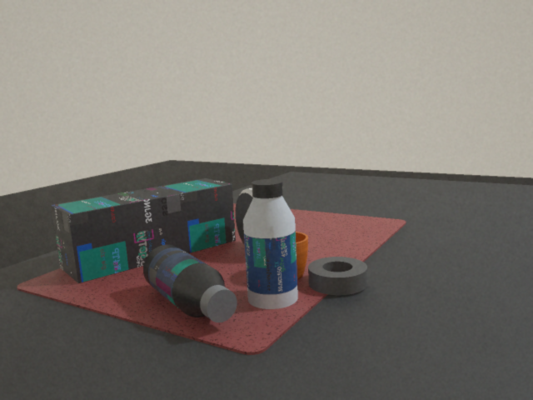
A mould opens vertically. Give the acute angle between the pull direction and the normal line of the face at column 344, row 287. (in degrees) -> 90 degrees
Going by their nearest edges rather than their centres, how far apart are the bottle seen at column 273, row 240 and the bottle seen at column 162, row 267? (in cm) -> 2.5 centimeters
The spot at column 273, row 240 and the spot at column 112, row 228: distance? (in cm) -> 22.3 centimeters
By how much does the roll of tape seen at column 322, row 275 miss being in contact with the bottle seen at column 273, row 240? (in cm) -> 2.0 centimeters
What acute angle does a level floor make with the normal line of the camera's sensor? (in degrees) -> 13 degrees
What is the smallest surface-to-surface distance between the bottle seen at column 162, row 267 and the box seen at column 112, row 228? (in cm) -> 8.3 centimeters
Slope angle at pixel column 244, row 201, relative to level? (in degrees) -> 90 degrees
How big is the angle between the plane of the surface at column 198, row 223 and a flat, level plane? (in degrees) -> 90 degrees
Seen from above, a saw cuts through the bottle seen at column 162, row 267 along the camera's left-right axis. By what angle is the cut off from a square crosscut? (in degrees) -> 33 degrees
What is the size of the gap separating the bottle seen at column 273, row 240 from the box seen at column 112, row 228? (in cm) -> 16.2 centimeters
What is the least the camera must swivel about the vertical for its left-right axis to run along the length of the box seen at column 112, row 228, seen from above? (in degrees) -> 38 degrees
